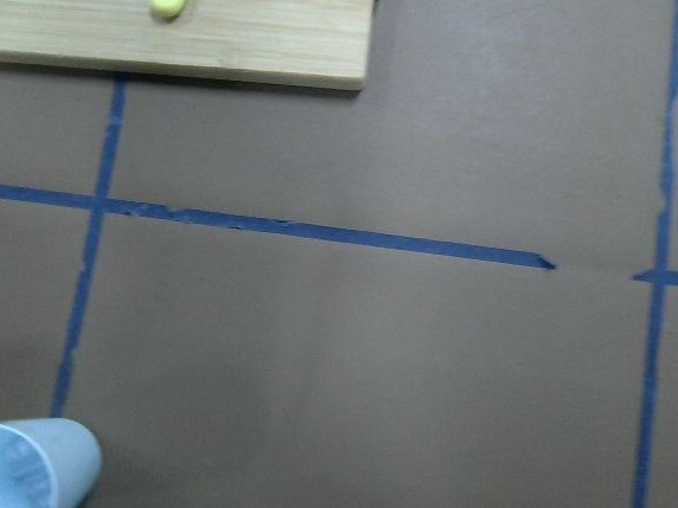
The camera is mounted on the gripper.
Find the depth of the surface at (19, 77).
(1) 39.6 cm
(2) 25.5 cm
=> 1
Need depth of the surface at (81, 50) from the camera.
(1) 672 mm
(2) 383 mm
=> 2
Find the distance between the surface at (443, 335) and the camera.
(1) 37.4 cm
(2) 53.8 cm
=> 1
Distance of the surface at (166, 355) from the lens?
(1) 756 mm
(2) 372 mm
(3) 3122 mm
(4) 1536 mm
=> 2
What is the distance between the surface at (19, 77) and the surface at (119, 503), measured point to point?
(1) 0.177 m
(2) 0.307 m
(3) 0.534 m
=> 2
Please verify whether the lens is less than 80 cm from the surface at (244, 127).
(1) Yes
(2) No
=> 1
